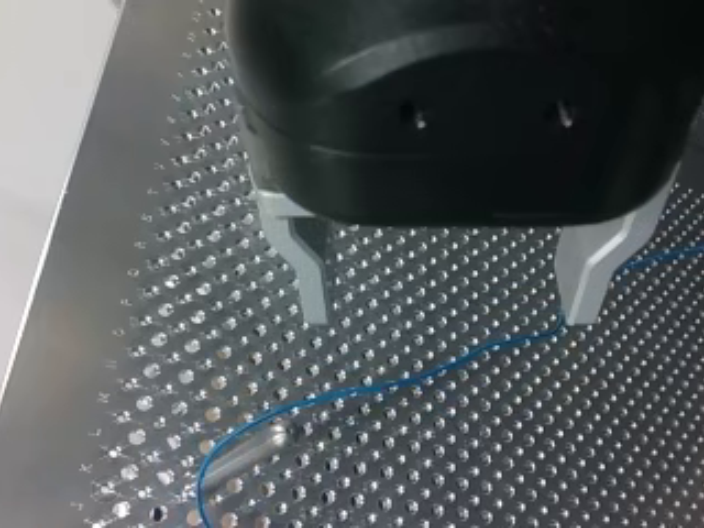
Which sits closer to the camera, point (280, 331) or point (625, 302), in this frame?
Point (280, 331)
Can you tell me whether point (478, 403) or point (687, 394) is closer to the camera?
Point (478, 403)
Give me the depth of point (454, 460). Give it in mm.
468 millimetres
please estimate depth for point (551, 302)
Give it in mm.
566 millimetres
